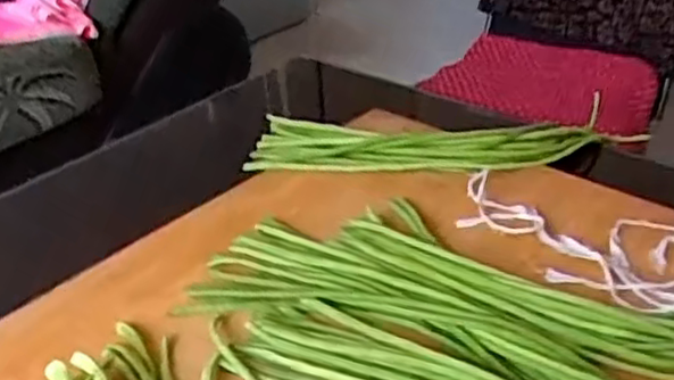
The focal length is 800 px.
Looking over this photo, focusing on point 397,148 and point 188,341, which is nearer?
point 188,341

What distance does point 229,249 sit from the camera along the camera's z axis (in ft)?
2.245

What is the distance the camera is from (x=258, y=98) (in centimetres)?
112.2

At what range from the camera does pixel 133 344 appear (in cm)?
59.5

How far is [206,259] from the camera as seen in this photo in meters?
0.680

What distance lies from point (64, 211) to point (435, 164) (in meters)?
0.527

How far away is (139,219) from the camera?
43.64 inches

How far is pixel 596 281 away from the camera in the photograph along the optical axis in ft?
2.092

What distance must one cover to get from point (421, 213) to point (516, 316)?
167mm

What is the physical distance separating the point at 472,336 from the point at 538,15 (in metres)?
1.107

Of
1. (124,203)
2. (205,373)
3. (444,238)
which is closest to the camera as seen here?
(205,373)

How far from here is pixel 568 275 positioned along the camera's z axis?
2.105 feet

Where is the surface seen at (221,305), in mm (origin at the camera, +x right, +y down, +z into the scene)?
(-90, 89, 626)

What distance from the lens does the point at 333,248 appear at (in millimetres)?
669

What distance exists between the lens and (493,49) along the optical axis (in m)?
1.464

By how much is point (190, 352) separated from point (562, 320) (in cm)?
27.5

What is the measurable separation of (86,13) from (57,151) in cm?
24.6

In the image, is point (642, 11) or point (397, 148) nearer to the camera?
point (397, 148)

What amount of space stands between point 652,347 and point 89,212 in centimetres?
76.3

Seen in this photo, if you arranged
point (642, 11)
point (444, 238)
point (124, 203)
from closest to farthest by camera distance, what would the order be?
point (444, 238) → point (124, 203) → point (642, 11)

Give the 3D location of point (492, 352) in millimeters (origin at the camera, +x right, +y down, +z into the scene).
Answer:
(110, 115, 563)

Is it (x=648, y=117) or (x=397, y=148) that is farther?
(x=648, y=117)

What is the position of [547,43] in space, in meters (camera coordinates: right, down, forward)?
(0.397, -0.275, 1.483)
